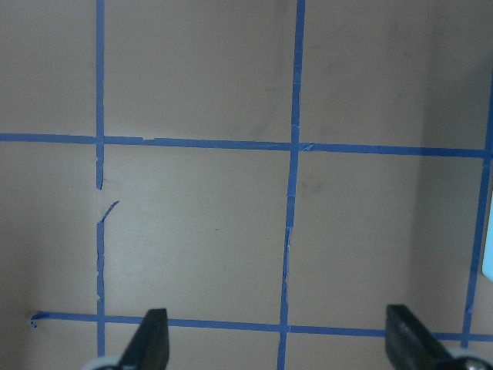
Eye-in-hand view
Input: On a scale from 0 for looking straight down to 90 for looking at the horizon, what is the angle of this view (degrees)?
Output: 8 degrees
